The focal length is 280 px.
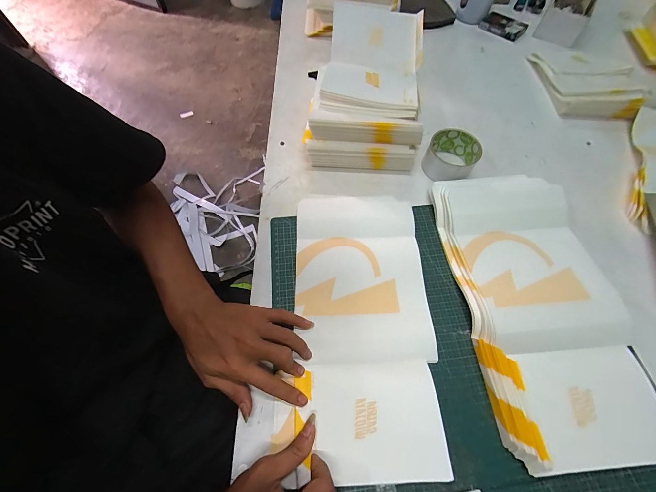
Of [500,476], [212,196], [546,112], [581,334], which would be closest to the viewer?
[500,476]

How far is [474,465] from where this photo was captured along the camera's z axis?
29.7 cm

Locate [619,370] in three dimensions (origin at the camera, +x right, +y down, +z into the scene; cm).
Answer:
(34.0, 14.6, 32.8)

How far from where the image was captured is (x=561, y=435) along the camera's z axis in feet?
0.997

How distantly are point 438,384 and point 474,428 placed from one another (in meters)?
0.055

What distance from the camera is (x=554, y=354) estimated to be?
13.06 inches

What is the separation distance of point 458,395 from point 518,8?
101.1cm

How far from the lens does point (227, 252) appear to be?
1156mm

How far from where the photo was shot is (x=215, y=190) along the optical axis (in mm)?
1343

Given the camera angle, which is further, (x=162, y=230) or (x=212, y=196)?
(x=212, y=196)

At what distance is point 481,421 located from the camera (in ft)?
1.031

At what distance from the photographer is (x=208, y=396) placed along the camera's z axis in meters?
0.385

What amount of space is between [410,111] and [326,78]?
191mm

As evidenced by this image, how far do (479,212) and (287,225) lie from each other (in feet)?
0.948

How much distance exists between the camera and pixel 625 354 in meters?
0.336

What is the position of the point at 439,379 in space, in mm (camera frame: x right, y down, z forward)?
(132, 158, 332)

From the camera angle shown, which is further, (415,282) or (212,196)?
(212,196)

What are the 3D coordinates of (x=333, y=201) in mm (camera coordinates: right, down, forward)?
(9, -71, 446)

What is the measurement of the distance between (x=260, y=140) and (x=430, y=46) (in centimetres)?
104.5

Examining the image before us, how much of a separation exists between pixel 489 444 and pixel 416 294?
0.176 m

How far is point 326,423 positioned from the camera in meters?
0.307

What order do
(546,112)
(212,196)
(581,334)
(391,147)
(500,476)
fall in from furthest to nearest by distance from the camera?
(212,196) > (546,112) > (391,147) > (581,334) > (500,476)

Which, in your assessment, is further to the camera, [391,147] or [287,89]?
[287,89]
